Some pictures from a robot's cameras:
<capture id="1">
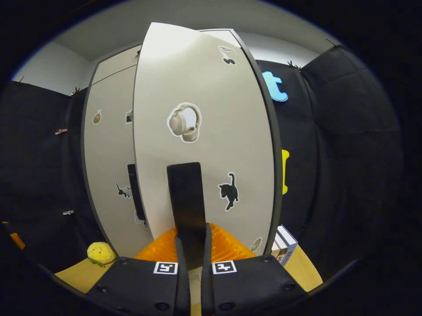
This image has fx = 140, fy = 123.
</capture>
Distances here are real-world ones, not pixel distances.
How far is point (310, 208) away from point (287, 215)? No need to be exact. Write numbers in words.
two hundred eleven millimetres
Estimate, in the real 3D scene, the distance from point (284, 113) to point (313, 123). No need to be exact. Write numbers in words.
two hundred forty-four millimetres
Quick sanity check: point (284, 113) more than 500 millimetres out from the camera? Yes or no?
yes
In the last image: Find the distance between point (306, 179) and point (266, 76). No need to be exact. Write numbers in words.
eight hundred sixteen millimetres
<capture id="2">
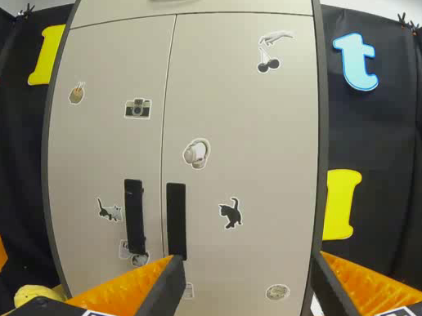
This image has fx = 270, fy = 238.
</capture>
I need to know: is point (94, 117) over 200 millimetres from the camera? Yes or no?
yes
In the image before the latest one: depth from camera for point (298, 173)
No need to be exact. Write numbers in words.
seven hundred eighty-three millimetres
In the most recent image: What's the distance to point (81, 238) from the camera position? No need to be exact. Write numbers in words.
five hundred thirty-three millimetres
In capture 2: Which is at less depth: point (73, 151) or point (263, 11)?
point (263, 11)
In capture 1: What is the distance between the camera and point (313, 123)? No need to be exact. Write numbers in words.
seven hundred sixty-three millimetres
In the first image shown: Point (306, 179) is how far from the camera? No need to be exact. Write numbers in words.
seven hundred eighty-three millimetres
